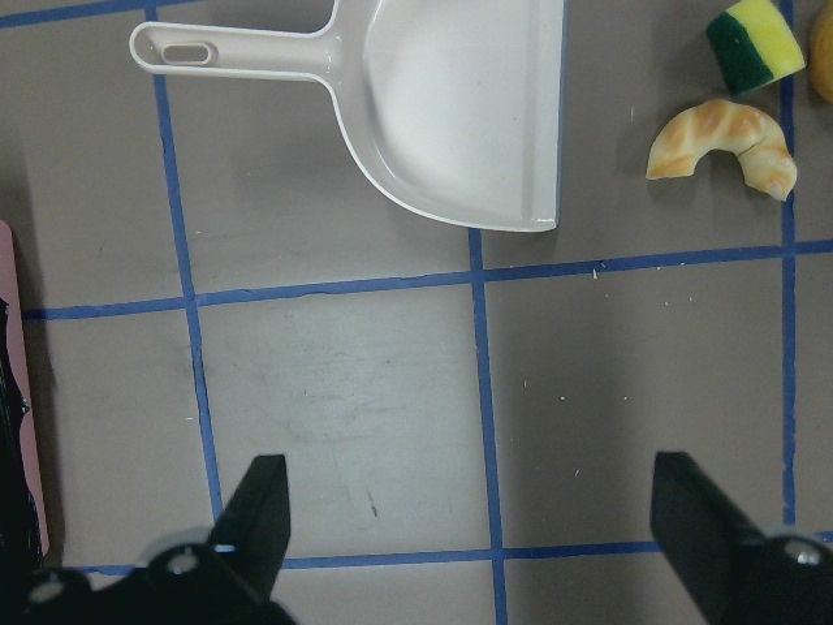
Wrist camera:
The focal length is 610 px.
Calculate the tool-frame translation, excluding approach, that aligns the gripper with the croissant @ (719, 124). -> right by 18.9 cm; up by 11.2 cm
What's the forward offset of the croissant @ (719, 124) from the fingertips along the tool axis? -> 30.5 cm
